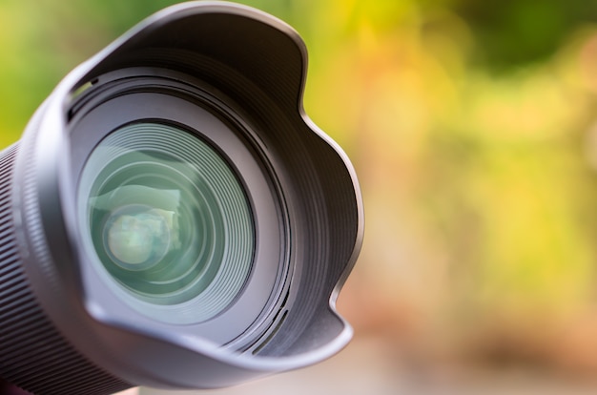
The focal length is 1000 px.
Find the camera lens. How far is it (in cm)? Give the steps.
Pixel: (166, 221)
Opposite edges: (120, 128), (212, 317)
Size in pixels = sqrt((212 - 120)^2 + (317 - 128)^2) = 210 px
Actual size: about 5.2 cm
Depth = focal length * actual size / size in pixels = 1000 * 5.2 / 210 = 24.8 cm
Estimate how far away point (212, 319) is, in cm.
24.1
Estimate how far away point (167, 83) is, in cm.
25.0
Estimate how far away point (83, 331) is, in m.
0.21
